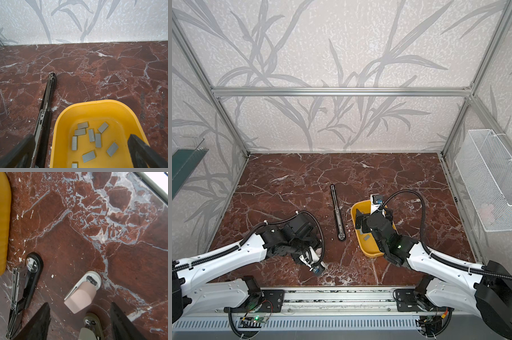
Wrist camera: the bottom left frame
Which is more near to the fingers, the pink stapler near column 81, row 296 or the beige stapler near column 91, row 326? pink stapler
